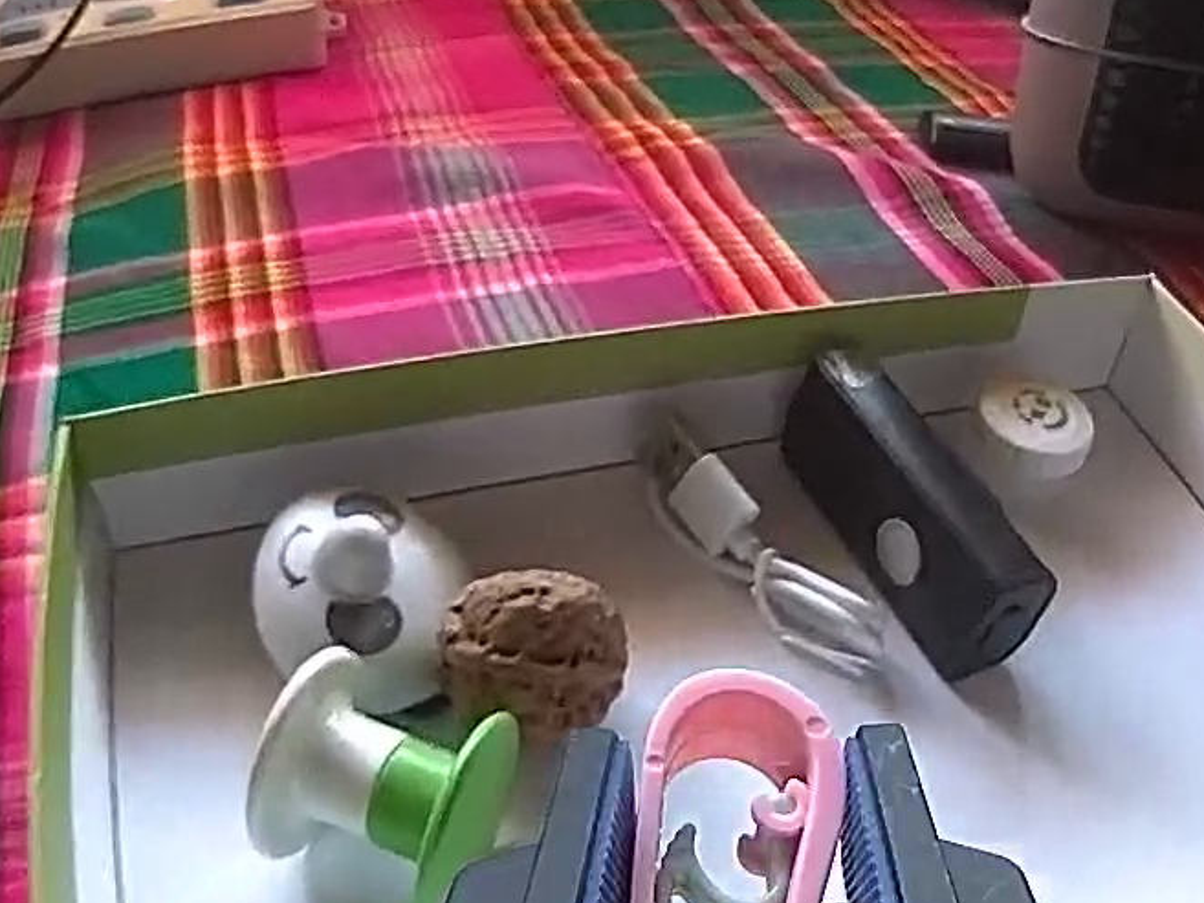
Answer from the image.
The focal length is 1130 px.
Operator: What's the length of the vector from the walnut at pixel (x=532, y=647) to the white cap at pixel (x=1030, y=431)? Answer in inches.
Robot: around 4.7 in
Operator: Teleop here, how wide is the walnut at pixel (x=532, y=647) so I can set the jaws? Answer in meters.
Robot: around 0.030 m
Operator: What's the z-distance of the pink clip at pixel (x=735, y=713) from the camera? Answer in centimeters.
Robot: around 11.7 cm
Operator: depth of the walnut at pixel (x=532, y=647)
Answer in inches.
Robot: around 6.6 in
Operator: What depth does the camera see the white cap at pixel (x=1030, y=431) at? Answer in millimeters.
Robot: around 232 mm
